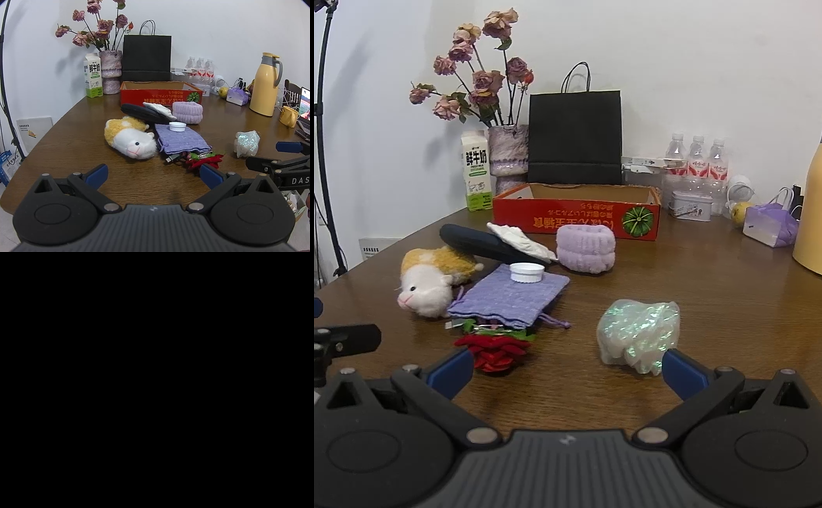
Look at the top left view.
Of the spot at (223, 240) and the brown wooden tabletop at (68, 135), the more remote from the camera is the brown wooden tabletop at (68, 135).
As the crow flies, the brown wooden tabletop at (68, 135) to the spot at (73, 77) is 61.4 cm.
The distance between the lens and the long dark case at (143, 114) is 32.6 cm.
